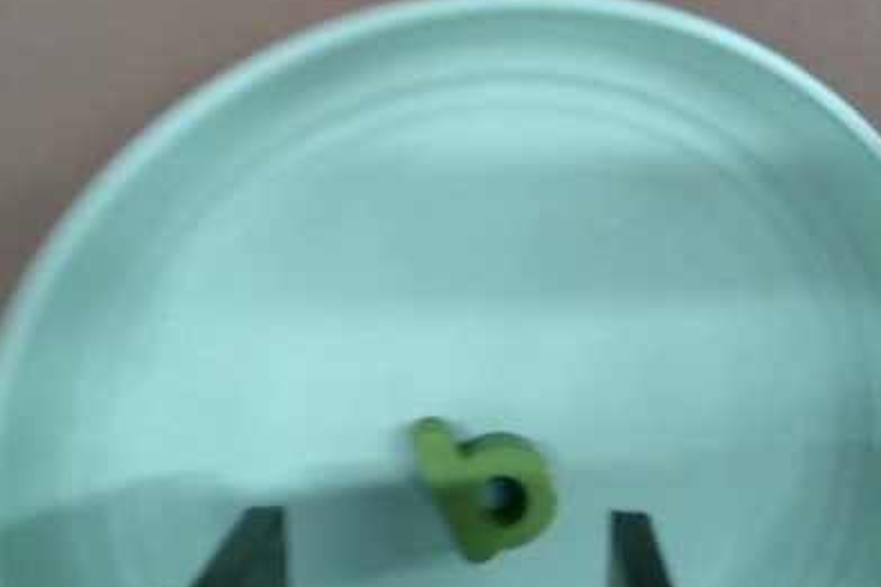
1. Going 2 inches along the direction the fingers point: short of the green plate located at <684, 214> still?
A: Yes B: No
B
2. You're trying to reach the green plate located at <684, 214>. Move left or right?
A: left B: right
B
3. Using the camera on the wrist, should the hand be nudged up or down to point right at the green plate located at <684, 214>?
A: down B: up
B
